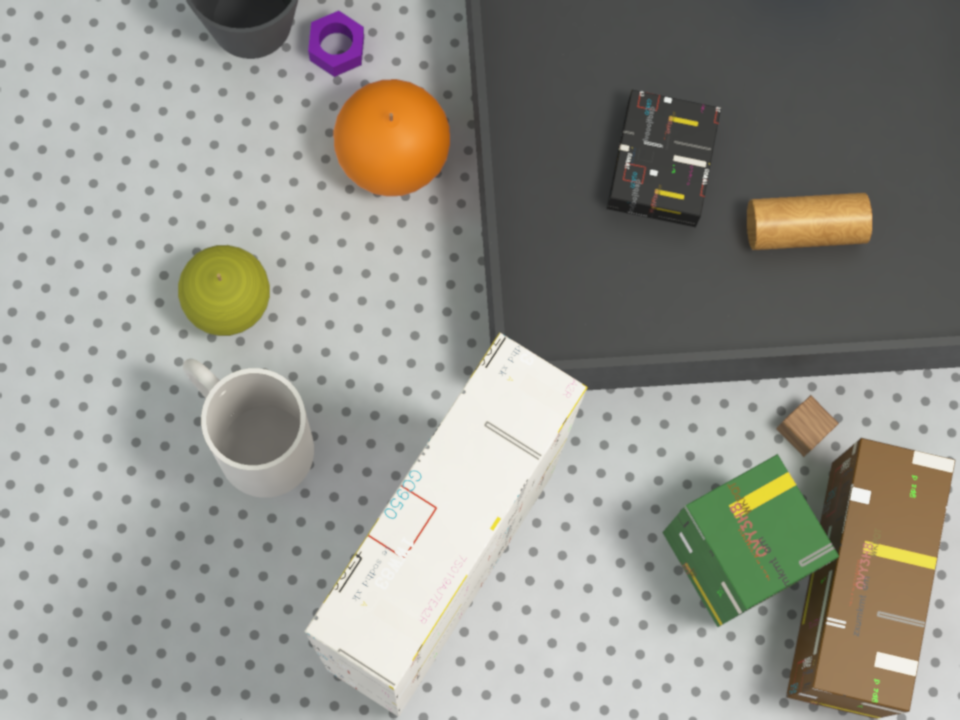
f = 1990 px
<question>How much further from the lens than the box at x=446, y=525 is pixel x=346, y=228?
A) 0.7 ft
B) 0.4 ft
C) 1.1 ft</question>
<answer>C</answer>
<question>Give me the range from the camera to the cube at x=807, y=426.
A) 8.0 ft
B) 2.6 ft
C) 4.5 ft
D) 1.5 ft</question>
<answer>C</answer>
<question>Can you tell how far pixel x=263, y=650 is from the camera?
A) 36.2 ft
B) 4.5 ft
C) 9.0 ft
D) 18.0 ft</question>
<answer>B</answer>
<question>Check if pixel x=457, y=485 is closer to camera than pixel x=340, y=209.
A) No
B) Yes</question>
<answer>B</answer>
